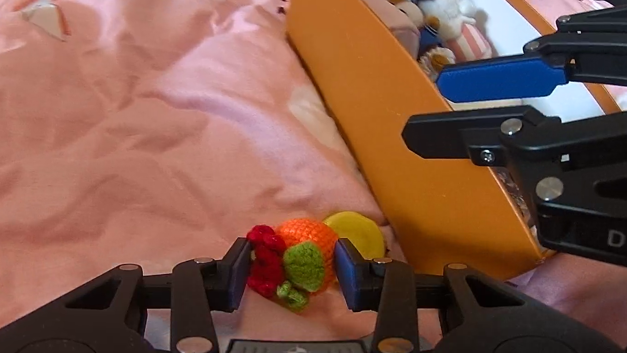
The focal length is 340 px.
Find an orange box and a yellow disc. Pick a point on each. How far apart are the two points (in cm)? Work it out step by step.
Orange box: at (392, 114), depth ≈ 21.4 cm
Yellow disc: at (357, 231), depth ≈ 23.8 cm
Difference across the image ≈ 8.2 cm
Depth difference = 23.8 - 21.4 = 2.4 cm
Straight-line distance = sqrt(difference across the image^2 + depth difference^2) = sqrt(8.2^2 + 2.4^2) = 8.5 cm
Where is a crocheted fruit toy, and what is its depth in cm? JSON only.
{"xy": [295, 262], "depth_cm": 14.0}
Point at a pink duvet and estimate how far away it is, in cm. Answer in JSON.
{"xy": [110, 97], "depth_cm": 26.6}
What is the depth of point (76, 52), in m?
0.265
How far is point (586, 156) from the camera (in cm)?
6.6
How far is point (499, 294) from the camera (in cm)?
7.6
